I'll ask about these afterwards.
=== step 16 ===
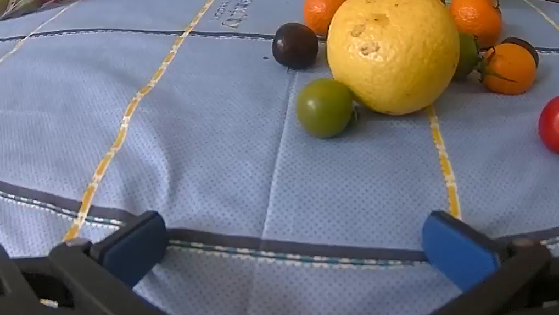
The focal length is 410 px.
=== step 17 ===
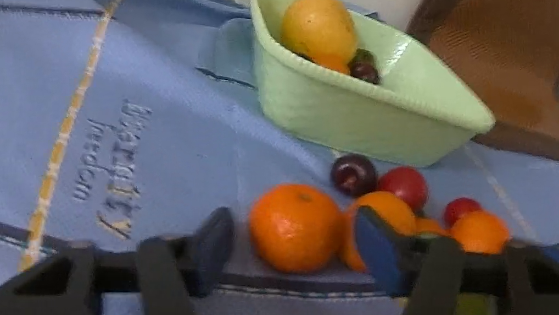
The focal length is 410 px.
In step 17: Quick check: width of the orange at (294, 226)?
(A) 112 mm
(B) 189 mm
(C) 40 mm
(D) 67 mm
(C)
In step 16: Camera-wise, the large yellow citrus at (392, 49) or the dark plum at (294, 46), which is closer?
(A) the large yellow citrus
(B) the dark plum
(A)
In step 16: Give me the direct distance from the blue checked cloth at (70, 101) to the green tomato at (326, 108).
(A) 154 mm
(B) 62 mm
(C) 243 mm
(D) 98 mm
(A)
